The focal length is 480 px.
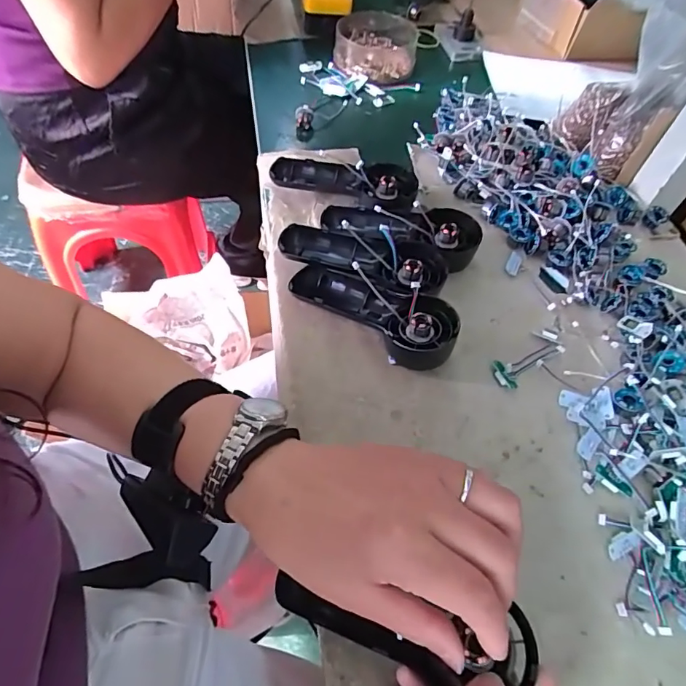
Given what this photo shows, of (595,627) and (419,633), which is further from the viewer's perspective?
(595,627)

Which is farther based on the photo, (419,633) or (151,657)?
(151,657)

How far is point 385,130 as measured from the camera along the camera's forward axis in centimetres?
61.1

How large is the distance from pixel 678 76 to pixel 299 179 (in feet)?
1.299

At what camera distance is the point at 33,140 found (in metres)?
0.739

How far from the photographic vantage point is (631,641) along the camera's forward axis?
0.305 m

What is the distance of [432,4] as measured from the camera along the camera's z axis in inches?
32.66

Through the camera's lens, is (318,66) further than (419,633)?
Yes

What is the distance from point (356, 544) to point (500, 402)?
0.227 m

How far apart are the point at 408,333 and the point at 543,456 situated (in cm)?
14.2

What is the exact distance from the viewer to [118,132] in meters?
0.736

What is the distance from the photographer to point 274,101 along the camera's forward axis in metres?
0.621

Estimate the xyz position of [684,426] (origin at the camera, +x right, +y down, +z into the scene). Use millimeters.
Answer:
(270, 66, 379)

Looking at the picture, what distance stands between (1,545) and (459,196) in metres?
0.500

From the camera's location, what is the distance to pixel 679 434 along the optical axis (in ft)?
1.221

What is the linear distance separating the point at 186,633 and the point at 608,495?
0.325 metres

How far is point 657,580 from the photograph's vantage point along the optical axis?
1.051 ft

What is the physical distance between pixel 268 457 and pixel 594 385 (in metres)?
0.289

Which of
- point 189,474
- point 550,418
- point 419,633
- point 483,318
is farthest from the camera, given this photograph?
point 483,318

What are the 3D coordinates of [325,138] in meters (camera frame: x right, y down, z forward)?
(-0.021, -0.253, 0.593)

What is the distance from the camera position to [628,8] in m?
0.652

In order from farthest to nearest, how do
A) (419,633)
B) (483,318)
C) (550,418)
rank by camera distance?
(483,318), (550,418), (419,633)

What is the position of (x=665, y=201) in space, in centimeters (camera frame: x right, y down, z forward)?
(34.9, -15.3, 51.8)
